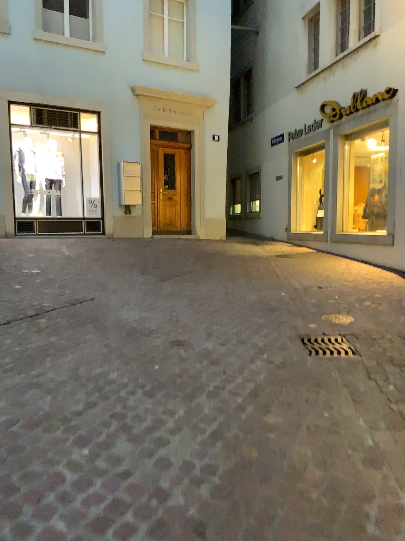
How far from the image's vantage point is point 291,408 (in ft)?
8.29

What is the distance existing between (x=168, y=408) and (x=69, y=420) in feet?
1.73

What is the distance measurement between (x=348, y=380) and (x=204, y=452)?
4.18 ft

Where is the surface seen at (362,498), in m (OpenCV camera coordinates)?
(0.65, 0.95, 1.81)

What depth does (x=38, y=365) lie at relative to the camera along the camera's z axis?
292 centimetres

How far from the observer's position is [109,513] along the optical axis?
65.4 inches

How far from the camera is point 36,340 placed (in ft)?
11.1

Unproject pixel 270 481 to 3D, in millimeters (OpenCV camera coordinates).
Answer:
(287, 910, 1875)

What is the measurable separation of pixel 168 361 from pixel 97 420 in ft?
2.92

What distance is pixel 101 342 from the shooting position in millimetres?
3406

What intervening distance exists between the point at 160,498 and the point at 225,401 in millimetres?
881

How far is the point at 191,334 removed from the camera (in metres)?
3.73

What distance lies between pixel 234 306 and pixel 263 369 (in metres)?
1.73

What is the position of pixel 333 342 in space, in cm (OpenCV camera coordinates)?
(108, 64, 367)

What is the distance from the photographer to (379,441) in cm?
223

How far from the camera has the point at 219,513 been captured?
1693mm

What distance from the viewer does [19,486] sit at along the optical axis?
178 centimetres
